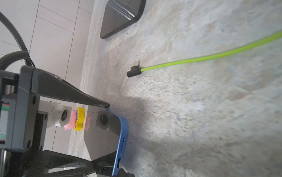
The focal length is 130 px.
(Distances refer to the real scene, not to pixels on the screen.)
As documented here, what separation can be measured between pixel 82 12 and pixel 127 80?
0.488 meters

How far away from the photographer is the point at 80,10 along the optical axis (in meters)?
0.519

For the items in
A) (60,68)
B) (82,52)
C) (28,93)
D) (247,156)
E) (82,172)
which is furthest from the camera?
(82,52)

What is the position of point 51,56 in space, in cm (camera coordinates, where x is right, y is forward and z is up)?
(-32.5, 44.1, 10.9)

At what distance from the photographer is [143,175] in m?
0.116

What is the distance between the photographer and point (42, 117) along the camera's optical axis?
12.5cm

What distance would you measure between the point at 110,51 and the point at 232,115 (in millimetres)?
225

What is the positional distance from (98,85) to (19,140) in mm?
181

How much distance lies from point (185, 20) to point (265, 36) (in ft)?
0.199

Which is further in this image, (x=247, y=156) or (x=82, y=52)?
(x=82, y=52)

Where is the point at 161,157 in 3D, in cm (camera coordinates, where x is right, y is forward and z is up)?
(1.7, 10.7, -5.5)

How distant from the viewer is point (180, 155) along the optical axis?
9.6 cm

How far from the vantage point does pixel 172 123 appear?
10.8 centimetres

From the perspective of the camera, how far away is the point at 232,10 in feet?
0.322

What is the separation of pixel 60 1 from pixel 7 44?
0.234m

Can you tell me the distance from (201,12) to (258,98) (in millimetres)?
73

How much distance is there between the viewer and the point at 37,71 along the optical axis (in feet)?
0.339

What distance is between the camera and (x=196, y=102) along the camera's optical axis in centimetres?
9.8

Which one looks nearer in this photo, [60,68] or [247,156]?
[247,156]

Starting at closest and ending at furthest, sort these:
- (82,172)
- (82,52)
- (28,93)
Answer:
(28,93) → (82,172) → (82,52)

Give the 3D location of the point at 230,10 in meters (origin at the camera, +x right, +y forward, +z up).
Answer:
(0.056, 0.099, 0.045)

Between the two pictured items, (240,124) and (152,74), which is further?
(152,74)

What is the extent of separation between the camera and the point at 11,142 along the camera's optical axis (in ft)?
0.311
